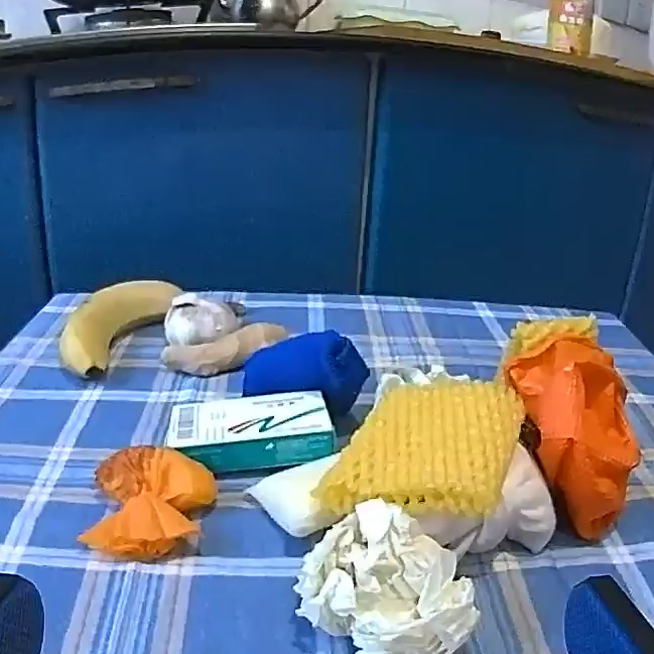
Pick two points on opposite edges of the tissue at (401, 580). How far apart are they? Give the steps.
True span ≈ 5.0 cm
Edges: (351, 638), (436, 541)
Span in the image = √((436 - 351)² + (638 - 541)²) = 129 px
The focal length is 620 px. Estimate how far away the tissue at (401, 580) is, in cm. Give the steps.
Depth = focal length · true span / span in the image = 620 · 5.0 / 129 = 24.0 cm
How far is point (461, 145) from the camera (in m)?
0.714
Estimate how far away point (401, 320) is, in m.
0.519
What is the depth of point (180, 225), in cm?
67.9
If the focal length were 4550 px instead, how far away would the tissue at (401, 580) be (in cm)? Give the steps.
Depth = focal length · true span / span in the image = 4550 · 5.0 / 129 = 176.4 cm
